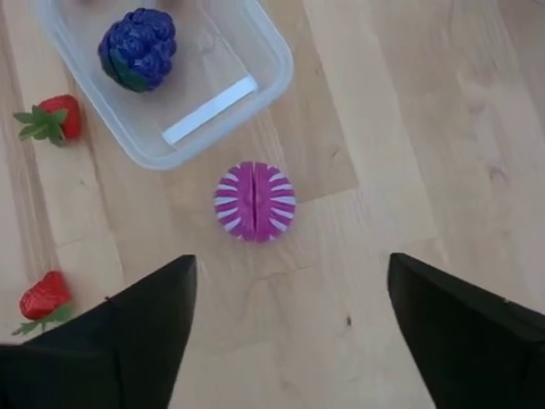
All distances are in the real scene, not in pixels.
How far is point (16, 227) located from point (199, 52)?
0.643ft

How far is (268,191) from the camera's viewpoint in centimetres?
23.3

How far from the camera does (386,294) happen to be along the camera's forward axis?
267 millimetres

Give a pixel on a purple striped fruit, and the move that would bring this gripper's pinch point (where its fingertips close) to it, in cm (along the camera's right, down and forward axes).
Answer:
[254,201], offset (-1.7, -2.1, 12.3)

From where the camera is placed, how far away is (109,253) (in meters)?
0.27

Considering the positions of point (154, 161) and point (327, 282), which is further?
point (327, 282)

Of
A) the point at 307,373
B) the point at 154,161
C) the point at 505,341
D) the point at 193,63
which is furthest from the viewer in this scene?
the point at 193,63

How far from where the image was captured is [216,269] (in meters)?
0.27

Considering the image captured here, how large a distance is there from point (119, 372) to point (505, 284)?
28.5cm

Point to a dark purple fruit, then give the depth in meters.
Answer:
[137,49], 0.237 meters

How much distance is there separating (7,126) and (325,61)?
25.5 centimetres

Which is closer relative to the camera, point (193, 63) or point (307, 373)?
point (307, 373)

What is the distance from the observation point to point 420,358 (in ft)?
0.29

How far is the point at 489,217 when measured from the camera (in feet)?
0.89

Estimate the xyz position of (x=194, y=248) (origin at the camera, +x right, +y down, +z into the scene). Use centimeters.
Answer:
(-5.8, 3.2, 27.1)

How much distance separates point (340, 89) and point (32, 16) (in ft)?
0.83

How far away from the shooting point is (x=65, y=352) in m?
0.05

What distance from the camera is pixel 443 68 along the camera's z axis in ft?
0.92

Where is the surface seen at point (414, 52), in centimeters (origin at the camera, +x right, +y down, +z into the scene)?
(10.8, -11.5, 28.3)
